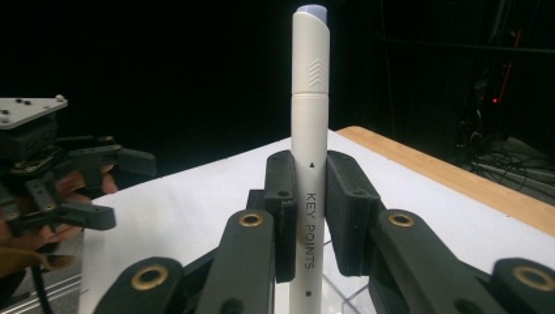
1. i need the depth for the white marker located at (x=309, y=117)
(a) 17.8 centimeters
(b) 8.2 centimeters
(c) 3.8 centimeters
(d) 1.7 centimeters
(b) 8.2 centimeters
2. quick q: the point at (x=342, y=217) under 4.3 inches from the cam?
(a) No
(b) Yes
(b) Yes
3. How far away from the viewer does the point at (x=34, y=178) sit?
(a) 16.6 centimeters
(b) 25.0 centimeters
(b) 25.0 centimeters
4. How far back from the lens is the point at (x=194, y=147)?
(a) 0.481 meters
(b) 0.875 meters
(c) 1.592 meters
(b) 0.875 meters
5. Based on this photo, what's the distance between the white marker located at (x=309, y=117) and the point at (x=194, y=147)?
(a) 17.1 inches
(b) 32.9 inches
(b) 32.9 inches
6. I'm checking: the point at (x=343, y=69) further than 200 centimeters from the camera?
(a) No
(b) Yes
(a) No
